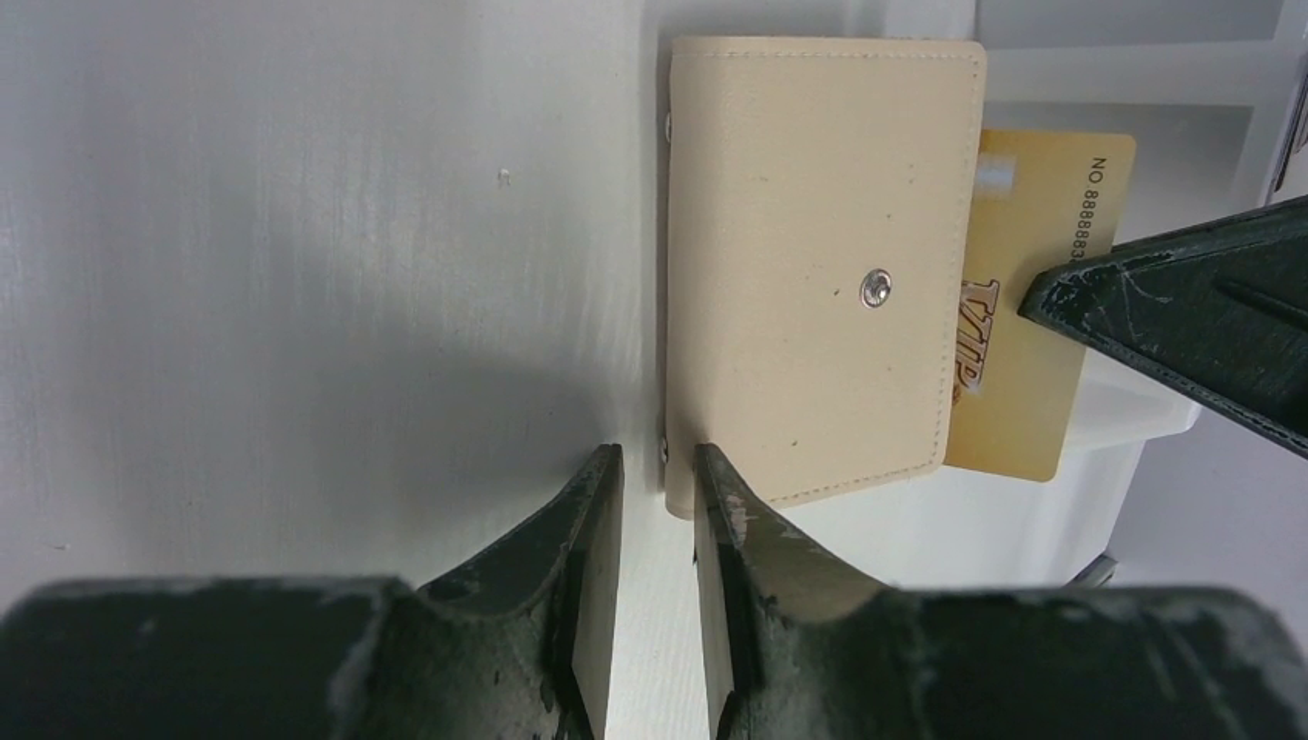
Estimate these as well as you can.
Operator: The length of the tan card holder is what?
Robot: I'd say 0.105 metres.
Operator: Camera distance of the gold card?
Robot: It's roughly 0.152 metres from the lens.
